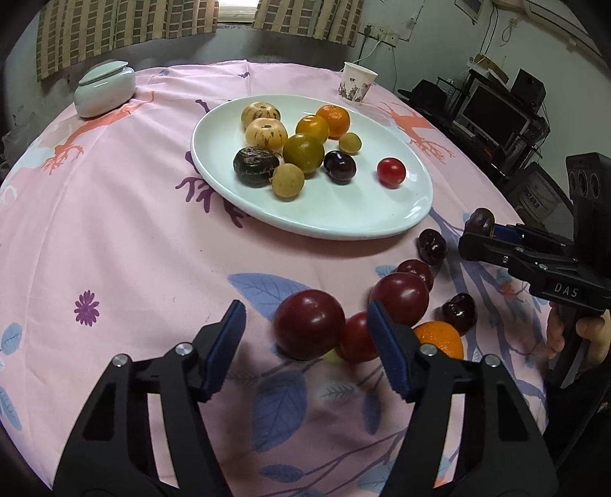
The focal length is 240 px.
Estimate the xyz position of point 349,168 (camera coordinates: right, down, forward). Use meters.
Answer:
(0.042, -0.070, 0.213)

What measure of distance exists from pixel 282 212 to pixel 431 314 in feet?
0.48

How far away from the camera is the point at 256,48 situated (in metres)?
0.77

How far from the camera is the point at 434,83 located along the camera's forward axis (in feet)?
3.57

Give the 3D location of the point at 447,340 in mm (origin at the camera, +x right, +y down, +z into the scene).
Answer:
(81, 56, 108)

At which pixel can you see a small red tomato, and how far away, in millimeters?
[356,338], 119 millimeters

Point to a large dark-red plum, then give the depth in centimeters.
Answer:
[309,325], 11.0 centimeters

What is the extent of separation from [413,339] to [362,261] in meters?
0.10

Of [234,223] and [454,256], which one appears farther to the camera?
[454,256]

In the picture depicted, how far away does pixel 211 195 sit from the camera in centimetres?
18.7

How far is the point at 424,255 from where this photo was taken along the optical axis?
19.1 centimetres

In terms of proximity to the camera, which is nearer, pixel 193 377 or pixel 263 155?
pixel 193 377

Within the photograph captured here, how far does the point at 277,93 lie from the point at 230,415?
0.46 metres

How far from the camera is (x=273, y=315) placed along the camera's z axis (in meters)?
0.14

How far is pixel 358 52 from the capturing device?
89.3cm

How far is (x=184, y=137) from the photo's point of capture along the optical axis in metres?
0.23

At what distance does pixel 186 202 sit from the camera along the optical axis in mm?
178

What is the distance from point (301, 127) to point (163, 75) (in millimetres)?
471

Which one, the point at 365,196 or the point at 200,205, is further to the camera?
the point at 365,196
